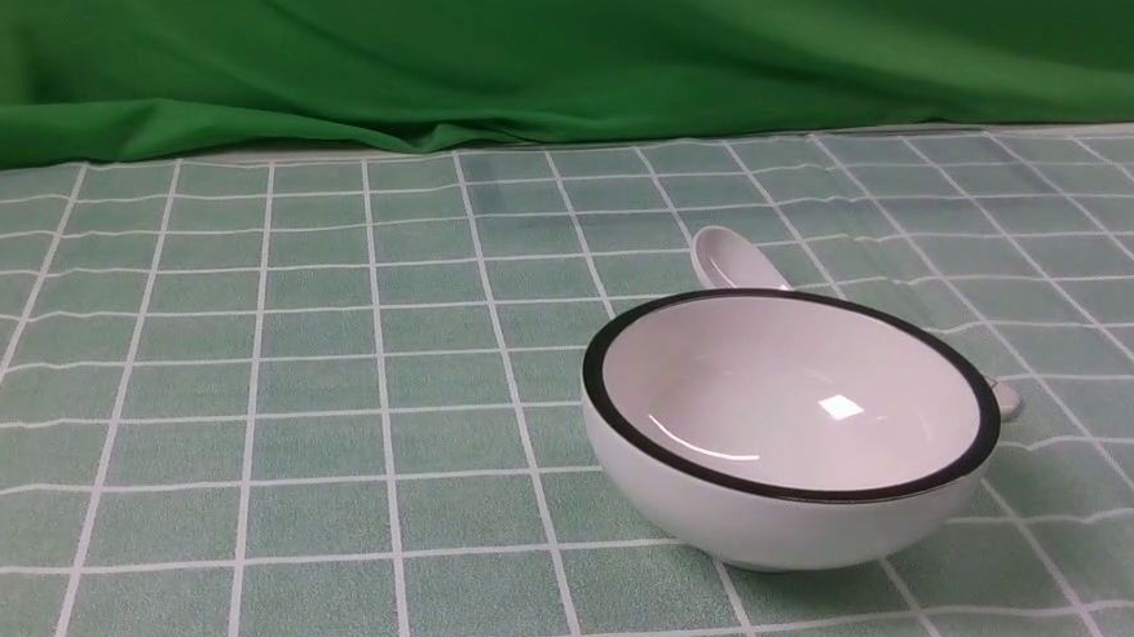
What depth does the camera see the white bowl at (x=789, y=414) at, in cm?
Close to 36.4cm.
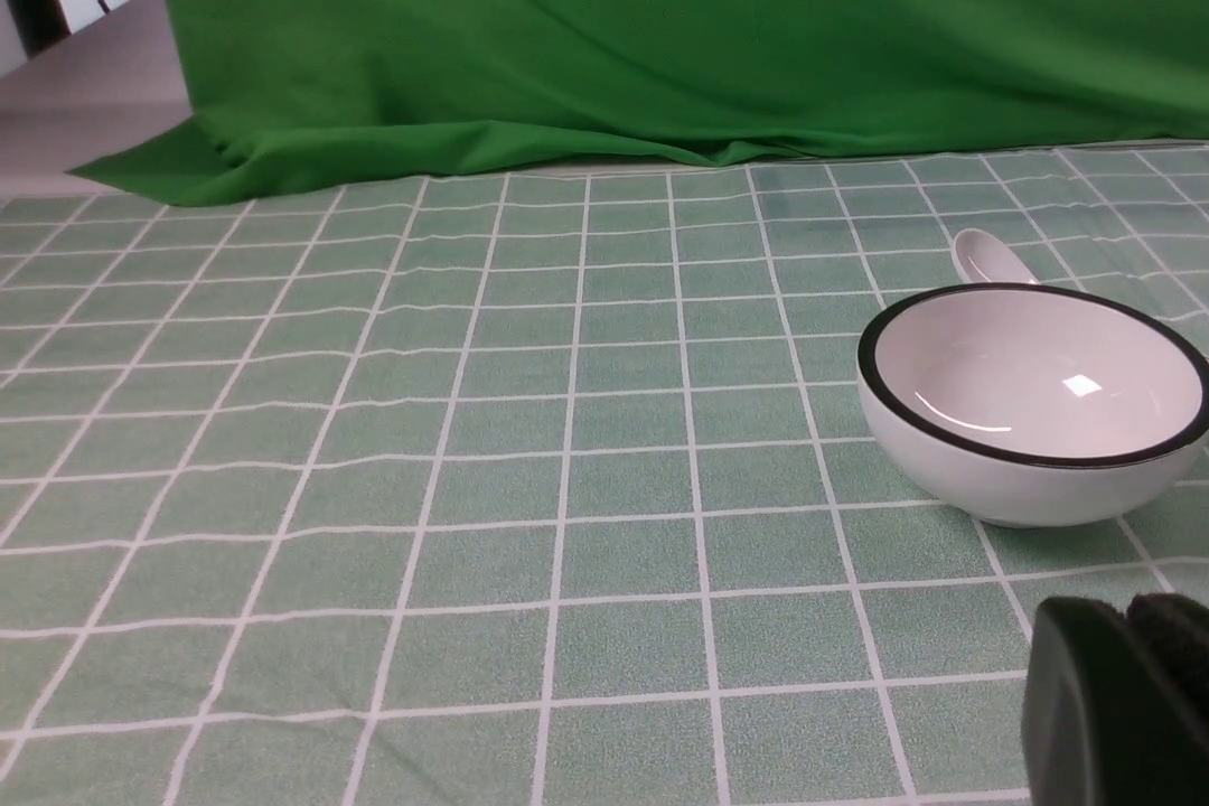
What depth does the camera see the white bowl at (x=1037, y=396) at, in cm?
Close to 36.3cm.
